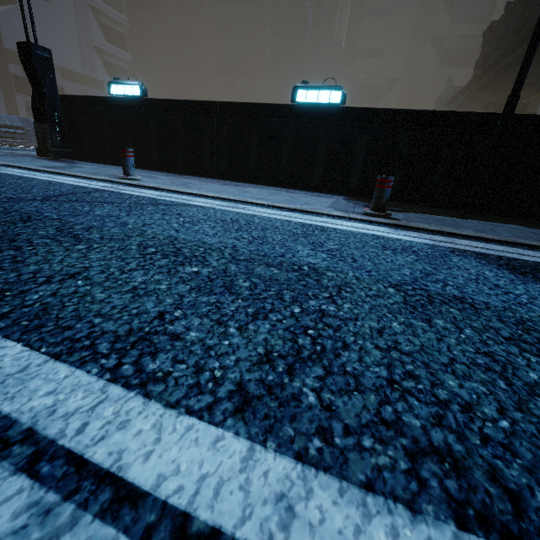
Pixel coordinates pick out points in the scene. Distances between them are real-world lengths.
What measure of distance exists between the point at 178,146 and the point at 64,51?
6038cm

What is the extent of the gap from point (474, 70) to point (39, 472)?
111 feet

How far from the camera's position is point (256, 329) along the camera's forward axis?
112 cm

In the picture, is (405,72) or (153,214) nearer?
(153,214)

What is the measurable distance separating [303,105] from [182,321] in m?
7.09

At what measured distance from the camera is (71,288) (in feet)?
4.23

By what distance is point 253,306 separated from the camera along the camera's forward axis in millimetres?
1293

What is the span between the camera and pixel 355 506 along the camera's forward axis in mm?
567

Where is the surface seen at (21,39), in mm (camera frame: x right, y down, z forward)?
(-37330, -34668, 40562)

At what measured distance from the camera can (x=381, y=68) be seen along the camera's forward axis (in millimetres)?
50719

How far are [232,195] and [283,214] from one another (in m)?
1.69

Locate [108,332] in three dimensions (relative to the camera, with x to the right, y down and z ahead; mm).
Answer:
(-608, 233, 1016)

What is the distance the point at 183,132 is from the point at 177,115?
0.46m

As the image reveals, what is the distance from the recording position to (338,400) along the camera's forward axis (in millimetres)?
823

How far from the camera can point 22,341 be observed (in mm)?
926

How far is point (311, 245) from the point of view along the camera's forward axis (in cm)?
236

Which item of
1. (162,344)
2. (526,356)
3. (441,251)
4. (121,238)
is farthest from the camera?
(441,251)

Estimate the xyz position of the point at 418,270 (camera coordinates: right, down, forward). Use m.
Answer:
(1.11, 0.00, 2.03)

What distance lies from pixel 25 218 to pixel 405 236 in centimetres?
371

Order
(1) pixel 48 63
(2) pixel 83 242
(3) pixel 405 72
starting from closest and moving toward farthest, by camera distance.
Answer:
(2) pixel 83 242 → (1) pixel 48 63 → (3) pixel 405 72

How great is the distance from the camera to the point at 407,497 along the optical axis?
593 millimetres

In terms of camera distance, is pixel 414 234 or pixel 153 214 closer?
pixel 153 214

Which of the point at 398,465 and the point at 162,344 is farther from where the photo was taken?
the point at 162,344
